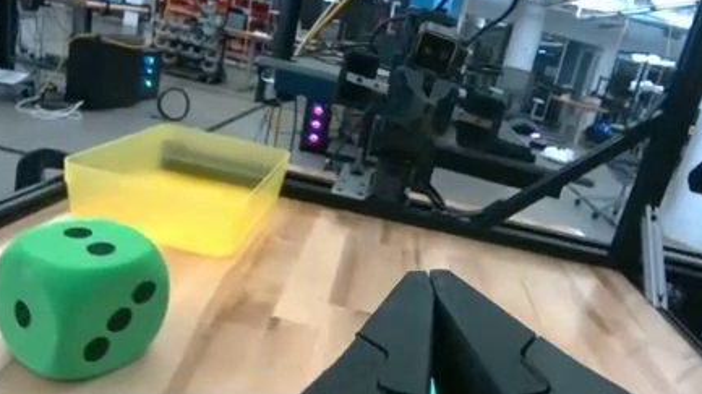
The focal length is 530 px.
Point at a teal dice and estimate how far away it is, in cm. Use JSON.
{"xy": [80, 281], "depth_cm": 30.7}
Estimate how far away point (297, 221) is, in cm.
68.0
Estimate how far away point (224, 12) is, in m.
4.951
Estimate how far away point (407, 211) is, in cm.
76.5
